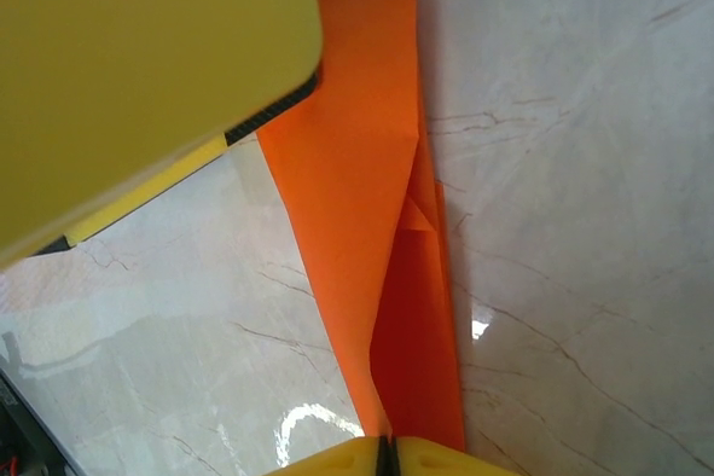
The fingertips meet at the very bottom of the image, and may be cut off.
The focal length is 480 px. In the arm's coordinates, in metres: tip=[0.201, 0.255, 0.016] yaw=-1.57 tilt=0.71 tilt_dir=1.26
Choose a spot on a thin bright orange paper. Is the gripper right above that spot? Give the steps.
Thin bright orange paper: pixel (347, 152)
Going straight down, the gripper lands at: (414, 440)
Error right in the image ≈ -0.011 m
Error up in the image ≈ 0.058 m
Image right, in the arm's axes = (cos(yaw), sin(yaw)) = (cos(-1.57), sin(-1.57)) = (0.001, -1.000)
Image up, in the arm's axes = (-sin(yaw), cos(yaw)) = (1.000, 0.001)
Move = error right × image right + error up × image up = -0.011 × (0.001, -1.000) + 0.058 × (1.000, 0.001) = (0.058, 0.011) m
Target = tip + move = (0.201, 0.255) + (0.058, 0.011) = (0.259, 0.266) m
Length of the move = √(0.058² + 0.011²) = 0.059 m
Lined up (within 0.02 m)? 0.059 ≥ 0.02, so no
